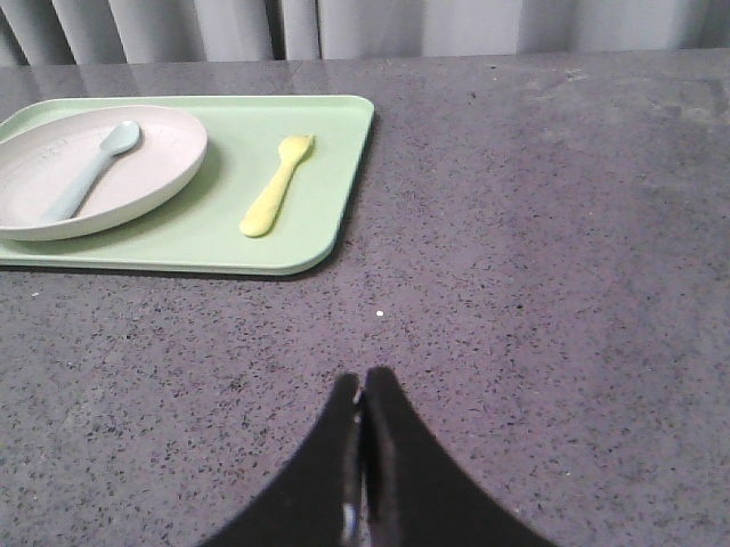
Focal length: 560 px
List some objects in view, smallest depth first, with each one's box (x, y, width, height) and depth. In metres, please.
yellow plastic spoon: [240, 136, 74, 101]; 0.414 m
green tray: [0, 96, 374, 179]; 0.415 m
light pink plate: [0, 105, 208, 135]; 0.502 m
light blue spoon: [40, 121, 101, 102]; 0.518 m

